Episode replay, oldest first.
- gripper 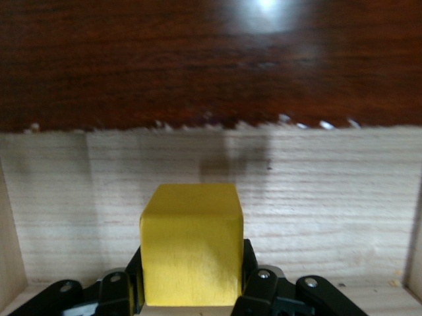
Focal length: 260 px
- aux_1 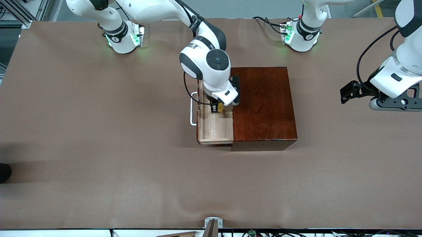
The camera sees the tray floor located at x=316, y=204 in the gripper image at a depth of 19 cm.
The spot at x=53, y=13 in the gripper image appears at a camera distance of 16 cm.
